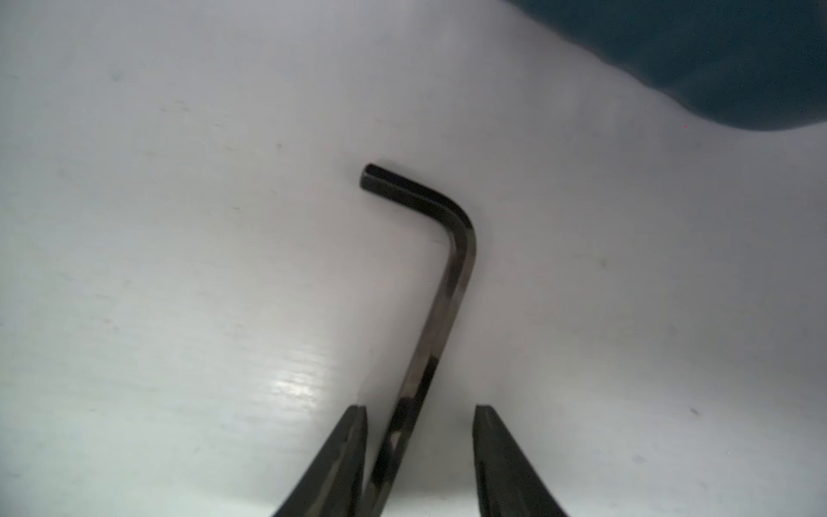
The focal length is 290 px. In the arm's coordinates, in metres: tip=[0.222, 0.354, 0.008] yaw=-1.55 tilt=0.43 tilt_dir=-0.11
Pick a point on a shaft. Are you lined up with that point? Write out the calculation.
Shaft: pixel (447, 291)
Spot straight below the gripper: (416, 422)
Error right in the picture: about 0.010 m
Error up in the picture: about 0.041 m
Picture right, in the arm's axes = (cos(yaw), sin(yaw)) = (cos(-1.55), sin(-1.55)) = (0.021, -1.000)
Picture up, in the arm's axes = (-sin(yaw), cos(yaw)) = (1.000, 0.021)
Move = error right * picture right + error up * picture up = 0.010 * (0.021, -1.000) + 0.041 * (1.000, 0.021) = (0.041, -0.009) m
Goal = tip + move = (0.222, 0.354) + (0.041, -0.009) = (0.263, 0.345) m
Length of the move = sqrt(0.041^2 + (-0.009)^2) = 0.042 m
Lined up (within 0.02 m)? 0.042 >= 0.02, so no
